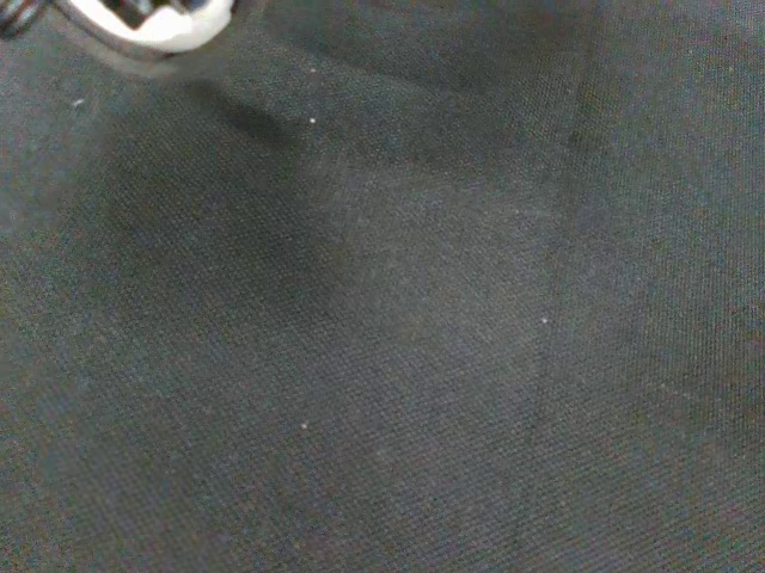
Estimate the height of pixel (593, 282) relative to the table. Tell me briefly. Relative to the table, the height of pixel (593, 282) is 0.0 centimetres.
